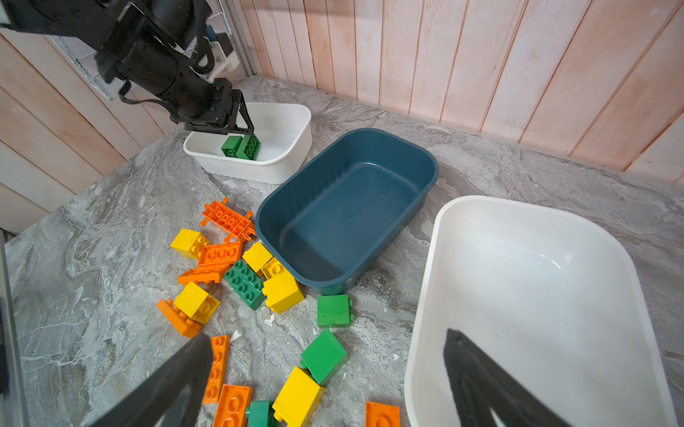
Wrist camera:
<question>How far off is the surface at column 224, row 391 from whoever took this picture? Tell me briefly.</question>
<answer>Close to 26.0 centimeters.</answer>
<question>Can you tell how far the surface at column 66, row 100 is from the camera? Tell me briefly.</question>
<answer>About 53.4 centimeters.</answer>
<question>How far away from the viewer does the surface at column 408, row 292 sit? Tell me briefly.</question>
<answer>Roughly 29.4 centimeters.</answer>
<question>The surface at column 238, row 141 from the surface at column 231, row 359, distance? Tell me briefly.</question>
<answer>It's about 37.3 centimeters.</answer>
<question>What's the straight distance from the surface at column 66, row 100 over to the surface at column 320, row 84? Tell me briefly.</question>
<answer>Around 58.7 centimeters.</answer>
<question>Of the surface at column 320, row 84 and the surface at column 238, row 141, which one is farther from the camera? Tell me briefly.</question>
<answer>The surface at column 320, row 84, it's more distant.</answer>
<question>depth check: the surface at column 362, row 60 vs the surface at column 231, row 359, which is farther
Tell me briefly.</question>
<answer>My answer is the surface at column 362, row 60.</answer>
